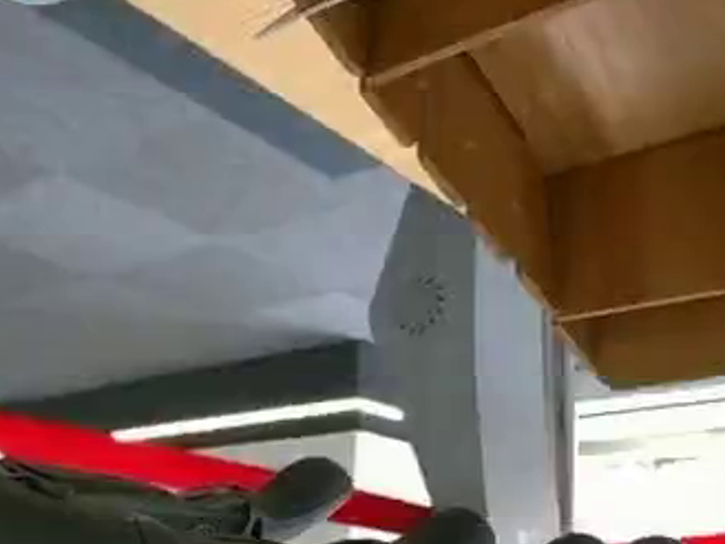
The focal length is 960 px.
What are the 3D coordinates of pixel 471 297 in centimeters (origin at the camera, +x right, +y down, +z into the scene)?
(16.0, 3.8, 137.6)

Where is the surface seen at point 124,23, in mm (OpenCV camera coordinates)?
(-403, -425, 1703)

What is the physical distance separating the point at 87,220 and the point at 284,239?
50.0 cm

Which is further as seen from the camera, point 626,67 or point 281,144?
point 281,144

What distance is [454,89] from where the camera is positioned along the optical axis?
281 mm

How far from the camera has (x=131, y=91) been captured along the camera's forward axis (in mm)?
1915

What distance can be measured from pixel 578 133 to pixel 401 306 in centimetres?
115.5

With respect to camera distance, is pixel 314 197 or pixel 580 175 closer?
pixel 580 175

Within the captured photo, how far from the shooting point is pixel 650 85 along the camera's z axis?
28.1 cm

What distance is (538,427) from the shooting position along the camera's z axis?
144.9cm

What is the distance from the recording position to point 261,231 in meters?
2.551

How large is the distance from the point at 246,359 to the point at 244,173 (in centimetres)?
154.5

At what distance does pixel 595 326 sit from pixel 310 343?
3190 millimetres

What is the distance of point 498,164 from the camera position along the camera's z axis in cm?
29.5

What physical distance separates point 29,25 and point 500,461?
1.105 meters

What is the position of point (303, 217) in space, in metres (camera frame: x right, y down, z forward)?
(-0.142, -0.134, 2.454)

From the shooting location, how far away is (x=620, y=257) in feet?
0.965

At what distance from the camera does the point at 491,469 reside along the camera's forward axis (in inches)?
51.04

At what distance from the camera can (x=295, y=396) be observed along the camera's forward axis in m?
3.453

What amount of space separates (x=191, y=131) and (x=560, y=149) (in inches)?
71.22
